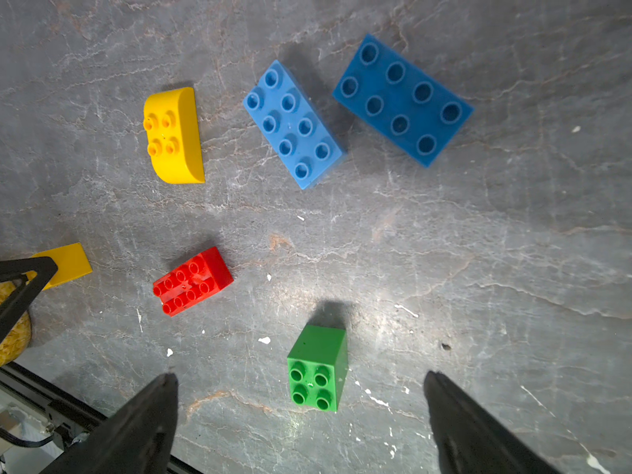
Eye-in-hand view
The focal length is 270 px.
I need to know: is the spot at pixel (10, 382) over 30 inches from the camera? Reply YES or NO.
NO
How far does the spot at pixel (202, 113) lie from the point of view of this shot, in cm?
Maybe 19.1 centimetres.
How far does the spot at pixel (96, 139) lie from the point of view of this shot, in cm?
I'd say 22.8 centimetres.
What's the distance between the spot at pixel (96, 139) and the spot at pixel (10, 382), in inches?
I'd say 16.7 inches.
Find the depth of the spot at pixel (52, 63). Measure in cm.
It's roughly 22.4 centimetres from the lens.
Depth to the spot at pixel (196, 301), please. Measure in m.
Estimated at 0.211 metres.
